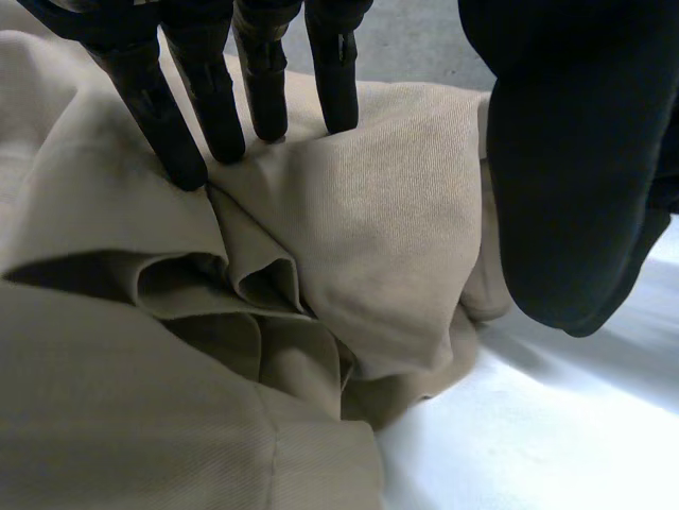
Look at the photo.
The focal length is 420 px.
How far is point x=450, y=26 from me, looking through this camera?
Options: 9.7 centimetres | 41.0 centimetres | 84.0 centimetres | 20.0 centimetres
84.0 centimetres
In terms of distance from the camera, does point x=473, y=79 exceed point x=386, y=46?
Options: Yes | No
Yes
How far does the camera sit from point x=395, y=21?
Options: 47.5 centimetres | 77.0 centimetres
77.0 centimetres
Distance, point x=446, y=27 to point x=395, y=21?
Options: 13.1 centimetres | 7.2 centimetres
13.1 centimetres
